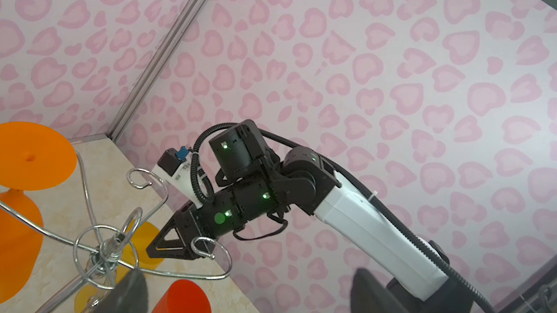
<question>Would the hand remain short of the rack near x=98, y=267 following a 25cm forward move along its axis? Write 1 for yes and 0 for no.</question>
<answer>0</answer>
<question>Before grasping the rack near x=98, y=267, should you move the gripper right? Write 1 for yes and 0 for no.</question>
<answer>0</answer>
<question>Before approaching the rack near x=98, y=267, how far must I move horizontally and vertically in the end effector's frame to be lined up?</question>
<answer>left: 11.8cm and down: 12.6cm</answer>
